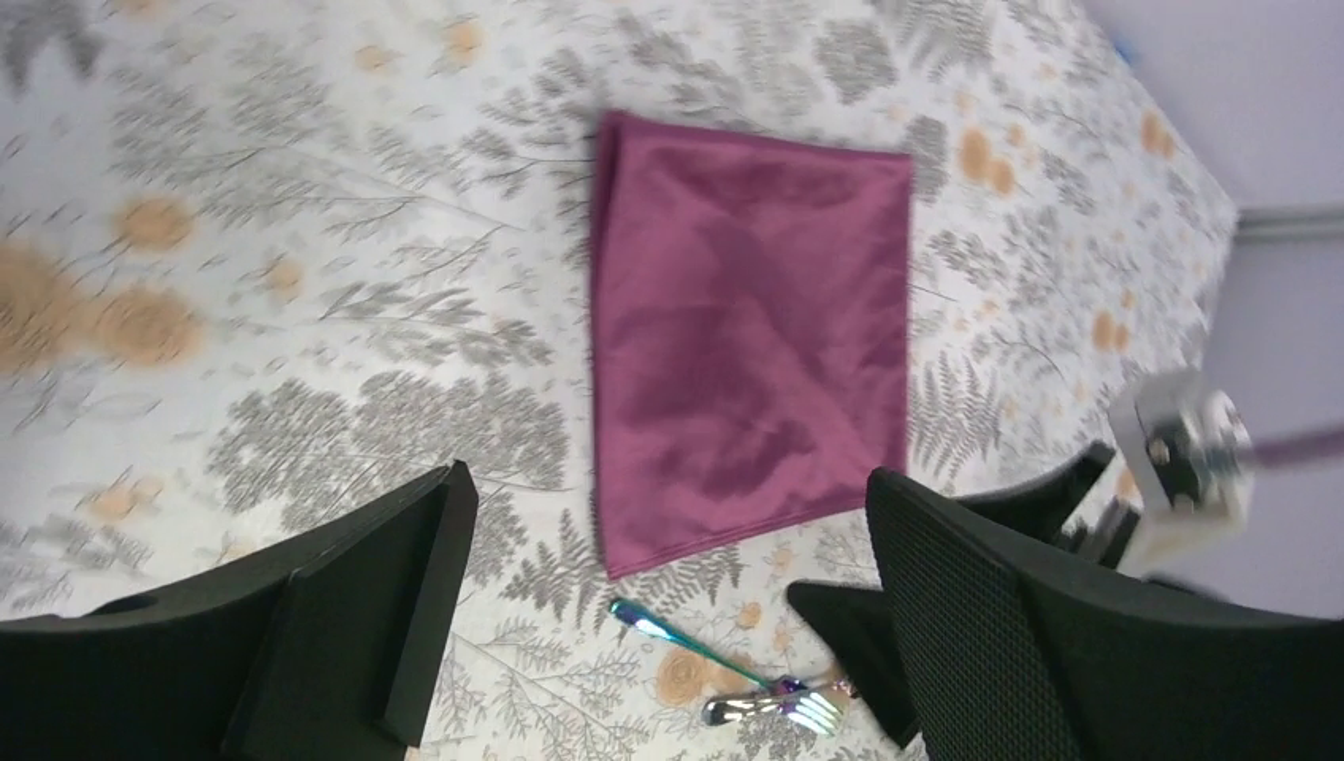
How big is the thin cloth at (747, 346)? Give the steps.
Actual span ≈ 23.8 cm
Edge pixels: (743, 538), (753, 137)
Span in pixels = √((753 − 743)² + (538 − 137)²) = 401 px
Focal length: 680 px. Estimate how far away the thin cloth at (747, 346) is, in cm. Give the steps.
Distance = focal length × actual span / span in pixels = 680 × 23.8 / 401 = 40.4 cm
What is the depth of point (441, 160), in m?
0.305
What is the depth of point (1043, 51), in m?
0.552
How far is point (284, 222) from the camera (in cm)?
27.5
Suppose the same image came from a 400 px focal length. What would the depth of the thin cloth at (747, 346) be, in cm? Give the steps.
Distance = focal length × actual span / span in pixels = 400 × 23.8 / 401 = 23.7 cm
